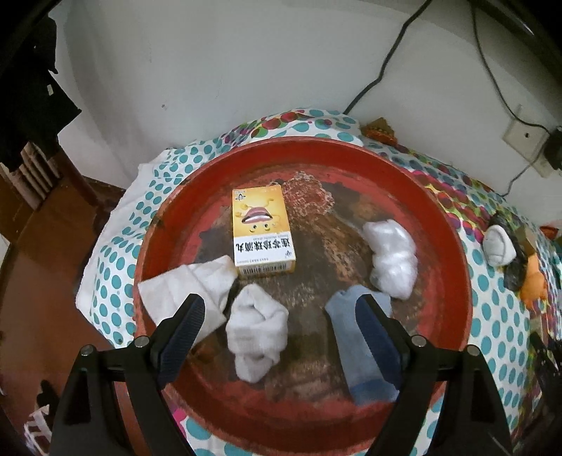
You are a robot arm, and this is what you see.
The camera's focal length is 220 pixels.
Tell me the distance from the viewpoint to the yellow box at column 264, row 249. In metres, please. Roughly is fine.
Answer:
0.18m.
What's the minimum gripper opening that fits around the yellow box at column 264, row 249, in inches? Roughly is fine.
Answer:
2in.
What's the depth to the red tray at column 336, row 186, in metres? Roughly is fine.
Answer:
0.26m.
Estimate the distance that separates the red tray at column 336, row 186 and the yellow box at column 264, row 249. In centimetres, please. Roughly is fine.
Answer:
14cm.
